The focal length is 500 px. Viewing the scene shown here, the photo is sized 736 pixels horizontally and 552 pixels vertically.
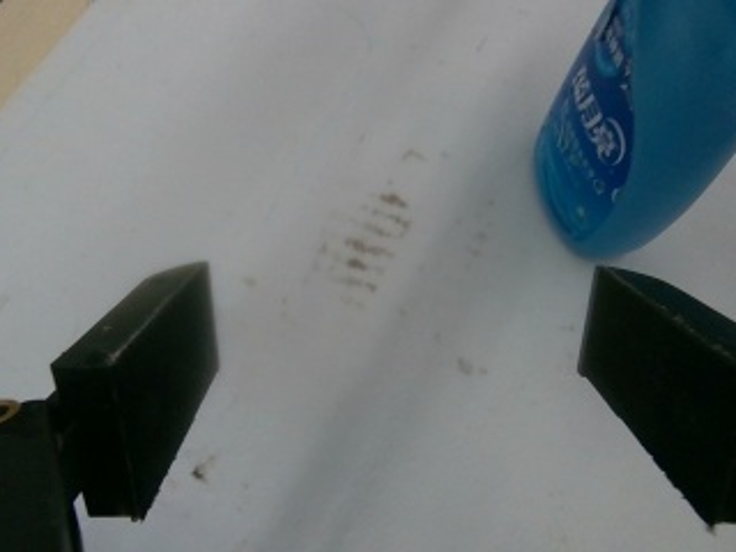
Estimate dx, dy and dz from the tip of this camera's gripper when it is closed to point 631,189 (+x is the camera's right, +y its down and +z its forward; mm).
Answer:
(108, -45, 105)

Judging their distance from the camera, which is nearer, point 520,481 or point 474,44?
point 520,481

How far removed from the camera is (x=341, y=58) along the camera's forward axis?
13.03 inches

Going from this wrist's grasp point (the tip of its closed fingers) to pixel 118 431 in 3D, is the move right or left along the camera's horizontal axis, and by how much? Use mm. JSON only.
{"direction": "left", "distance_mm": 40}

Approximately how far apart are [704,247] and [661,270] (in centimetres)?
3.0

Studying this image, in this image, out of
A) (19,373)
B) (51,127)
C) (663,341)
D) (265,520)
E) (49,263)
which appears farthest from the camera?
(51,127)

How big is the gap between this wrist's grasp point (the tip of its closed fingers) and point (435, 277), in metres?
0.168

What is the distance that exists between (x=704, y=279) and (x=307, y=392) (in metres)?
0.223

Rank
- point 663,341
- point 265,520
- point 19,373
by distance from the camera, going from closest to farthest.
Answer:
point 663,341, point 265,520, point 19,373

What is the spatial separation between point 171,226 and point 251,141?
0.073 m

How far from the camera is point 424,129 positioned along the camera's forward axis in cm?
31.1

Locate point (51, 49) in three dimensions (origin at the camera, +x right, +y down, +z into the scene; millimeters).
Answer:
(-222, -159, 340)

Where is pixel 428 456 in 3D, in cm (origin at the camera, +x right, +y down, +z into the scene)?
(3.0, 8.9, 24.7)

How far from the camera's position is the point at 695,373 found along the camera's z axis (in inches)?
2.95

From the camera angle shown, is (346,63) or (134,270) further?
(346,63)

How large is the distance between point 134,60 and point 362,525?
0.324 m

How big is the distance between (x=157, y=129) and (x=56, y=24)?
0.496ft

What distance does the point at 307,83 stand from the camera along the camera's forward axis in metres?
0.324

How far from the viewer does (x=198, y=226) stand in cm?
29.1

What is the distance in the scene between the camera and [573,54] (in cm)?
32.9

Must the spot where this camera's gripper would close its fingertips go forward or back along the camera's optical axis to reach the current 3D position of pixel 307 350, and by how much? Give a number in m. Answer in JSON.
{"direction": "forward", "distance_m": 0.151}

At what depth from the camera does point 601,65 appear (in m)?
0.213

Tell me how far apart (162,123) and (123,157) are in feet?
0.109

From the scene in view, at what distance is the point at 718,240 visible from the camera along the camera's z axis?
0.933 ft

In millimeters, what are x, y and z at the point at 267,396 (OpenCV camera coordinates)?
(-52, 63, 257)

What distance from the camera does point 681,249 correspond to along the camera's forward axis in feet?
0.926

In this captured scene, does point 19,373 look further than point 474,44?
No
